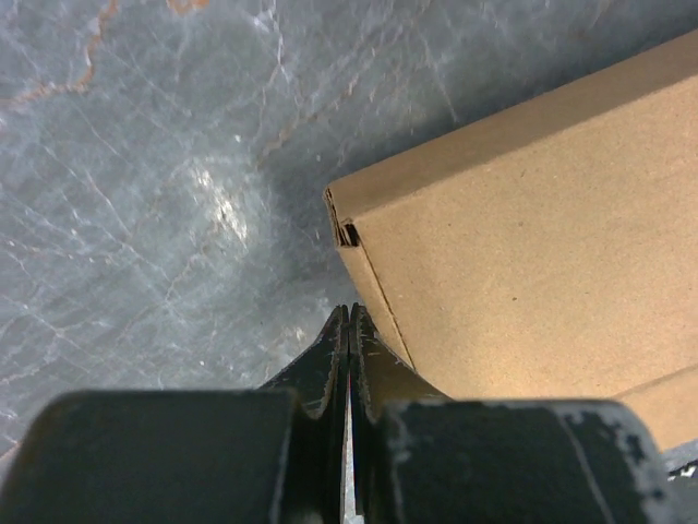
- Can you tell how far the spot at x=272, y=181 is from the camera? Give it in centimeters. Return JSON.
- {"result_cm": 15.7}
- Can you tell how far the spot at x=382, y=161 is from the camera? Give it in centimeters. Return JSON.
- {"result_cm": 15.9}
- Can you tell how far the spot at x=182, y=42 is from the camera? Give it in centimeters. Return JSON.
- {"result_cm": 13.9}
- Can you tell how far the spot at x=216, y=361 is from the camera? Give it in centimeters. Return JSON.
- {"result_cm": 17.7}
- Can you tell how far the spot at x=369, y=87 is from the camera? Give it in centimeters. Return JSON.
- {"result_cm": 15.1}
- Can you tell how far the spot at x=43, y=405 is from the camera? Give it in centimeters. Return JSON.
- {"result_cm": 17.4}
